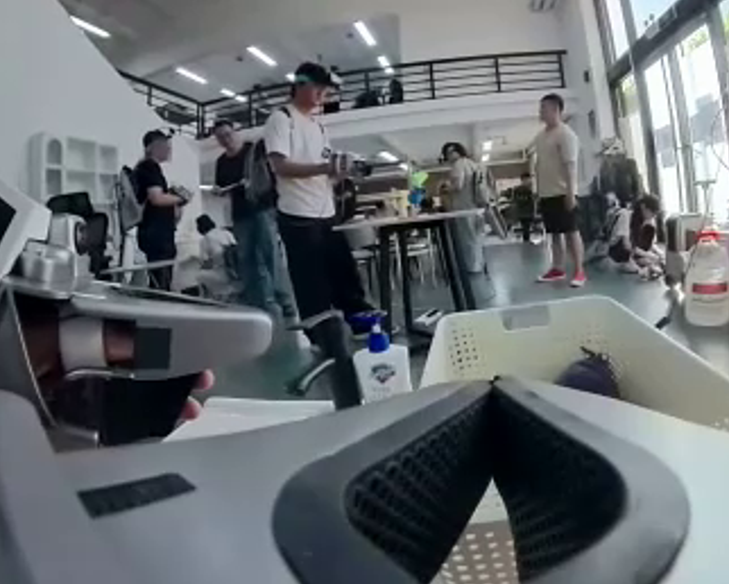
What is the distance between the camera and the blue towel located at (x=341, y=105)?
Not in view.

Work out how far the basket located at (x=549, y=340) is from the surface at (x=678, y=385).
About 0.22 meters.

